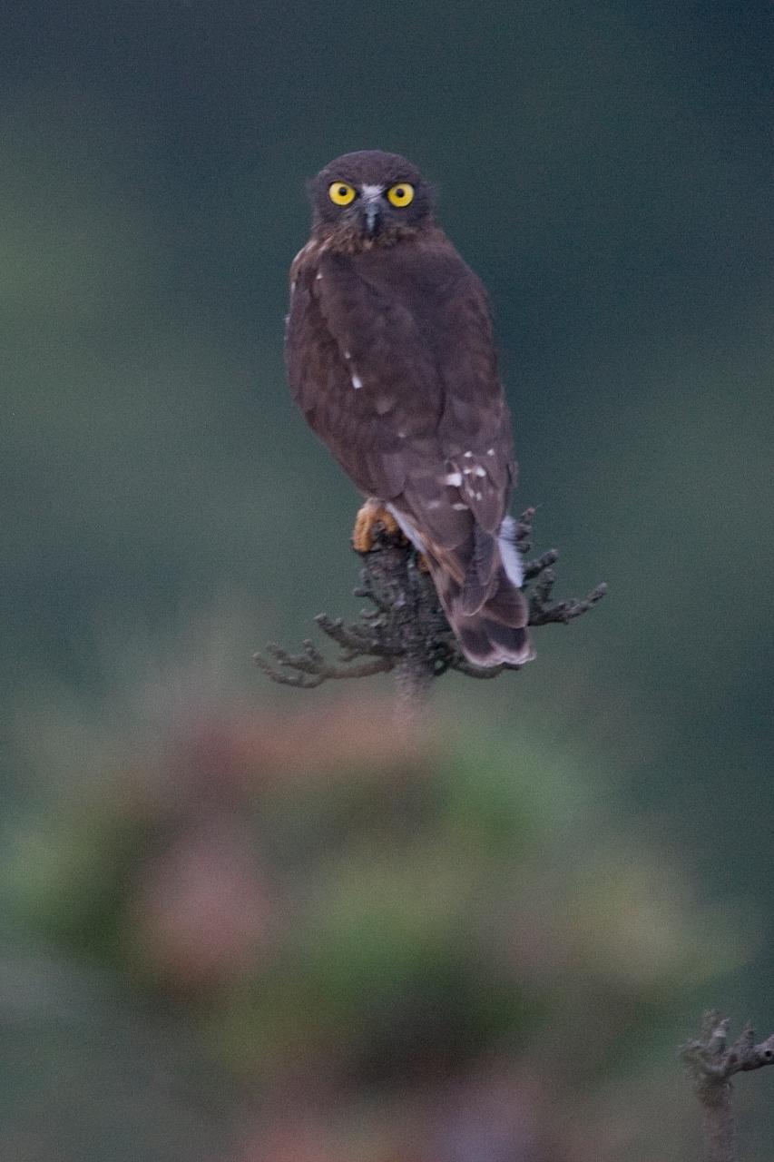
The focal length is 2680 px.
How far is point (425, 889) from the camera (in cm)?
80.9
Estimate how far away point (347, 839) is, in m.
0.82
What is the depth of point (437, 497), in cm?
147.9
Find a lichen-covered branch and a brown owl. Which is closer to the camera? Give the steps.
Lichen-covered branch: pixel (413, 625), depth ≈ 131.0 cm
Brown owl: pixel (412, 390), depth ≈ 156.1 cm
Compare the depths: 131.0 < 156.1
Answer: lichen-covered branch
